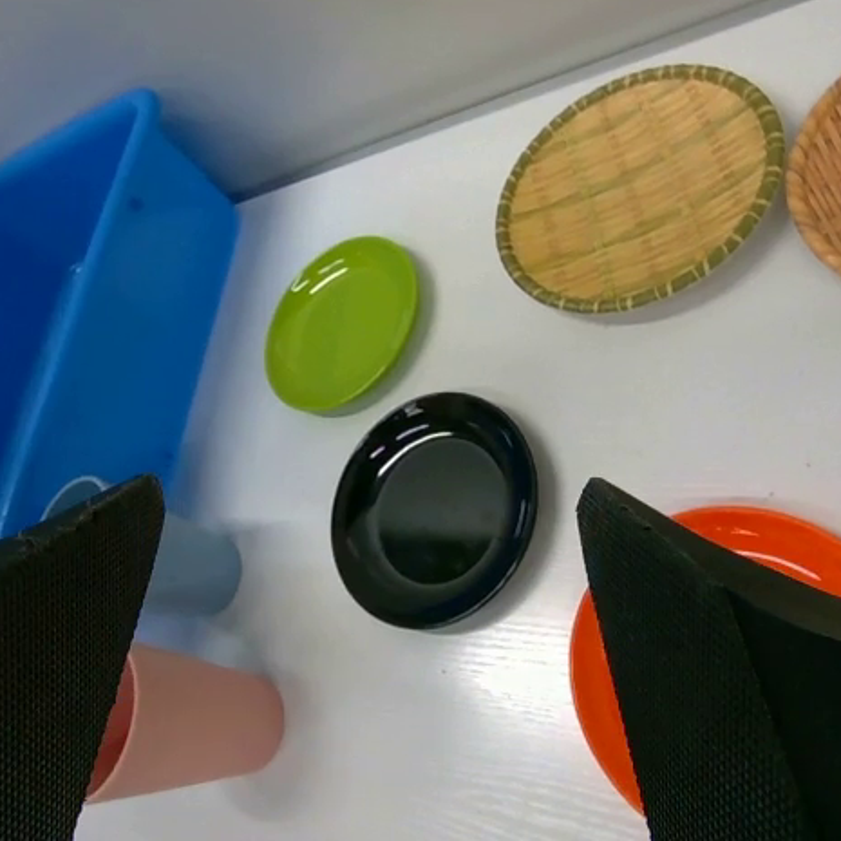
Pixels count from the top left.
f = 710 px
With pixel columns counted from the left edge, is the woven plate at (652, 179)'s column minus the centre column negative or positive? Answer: Positive
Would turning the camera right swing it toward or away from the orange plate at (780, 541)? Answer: Toward
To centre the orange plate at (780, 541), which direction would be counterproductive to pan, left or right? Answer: Left
